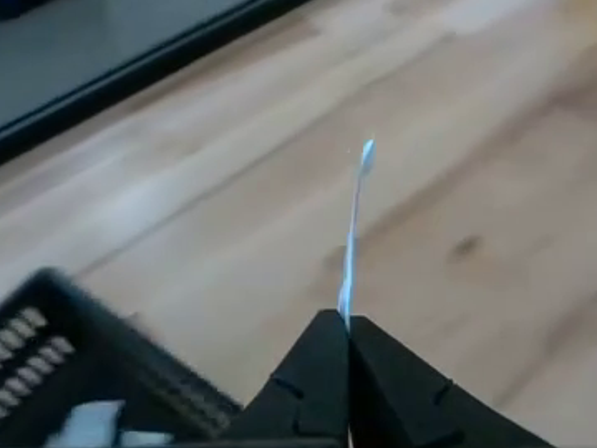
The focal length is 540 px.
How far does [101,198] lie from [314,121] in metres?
0.15

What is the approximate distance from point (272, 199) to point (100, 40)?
7.045 ft

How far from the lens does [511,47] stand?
408 millimetres

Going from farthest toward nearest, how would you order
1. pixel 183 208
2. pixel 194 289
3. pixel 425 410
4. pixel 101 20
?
pixel 101 20
pixel 183 208
pixel 194 289
pixel 425 410

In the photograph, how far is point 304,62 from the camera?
1.411 feet

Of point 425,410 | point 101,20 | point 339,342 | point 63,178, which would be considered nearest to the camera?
point 425,410

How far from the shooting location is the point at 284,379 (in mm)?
75

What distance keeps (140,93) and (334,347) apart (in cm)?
38.8

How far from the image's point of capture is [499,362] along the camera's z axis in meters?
0.26

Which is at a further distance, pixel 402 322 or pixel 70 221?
pixel 70 221

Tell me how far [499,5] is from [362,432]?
0.45 metres

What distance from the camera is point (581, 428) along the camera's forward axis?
0.23 metres

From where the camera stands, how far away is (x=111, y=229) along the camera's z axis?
0.34m

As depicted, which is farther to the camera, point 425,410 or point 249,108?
point 249,108

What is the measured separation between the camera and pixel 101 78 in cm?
42.0

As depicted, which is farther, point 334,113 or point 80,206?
point 334,113

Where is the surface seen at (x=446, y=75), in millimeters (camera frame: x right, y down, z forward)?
(109, -109, 397)

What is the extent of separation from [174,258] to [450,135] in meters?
0.20

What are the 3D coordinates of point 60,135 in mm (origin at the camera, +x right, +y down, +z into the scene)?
(-182, -67, 411)

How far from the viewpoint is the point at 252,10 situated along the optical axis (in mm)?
458

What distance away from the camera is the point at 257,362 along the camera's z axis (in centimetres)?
27.1

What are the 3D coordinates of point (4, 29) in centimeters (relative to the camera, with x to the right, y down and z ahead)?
(-128.9, -85.2, 236.9)

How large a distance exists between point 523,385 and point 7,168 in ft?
1.22
